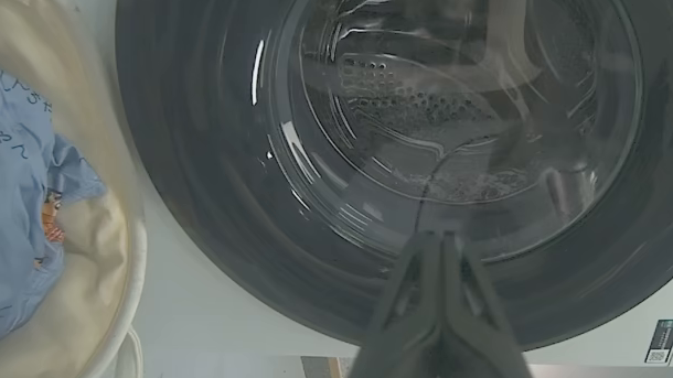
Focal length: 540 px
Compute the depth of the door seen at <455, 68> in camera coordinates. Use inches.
around 17.8 inches
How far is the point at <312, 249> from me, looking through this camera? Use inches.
around 19.8 inches
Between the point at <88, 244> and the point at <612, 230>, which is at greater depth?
the point at <88, 244>
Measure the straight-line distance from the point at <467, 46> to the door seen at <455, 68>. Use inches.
around 0.9 inches
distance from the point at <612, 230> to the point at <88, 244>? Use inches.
around 17.9 inches
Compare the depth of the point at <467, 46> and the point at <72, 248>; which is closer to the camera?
the point at <467, 46>
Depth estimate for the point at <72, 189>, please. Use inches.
around 19.5 inches
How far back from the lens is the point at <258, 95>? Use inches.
around 18.3 inches
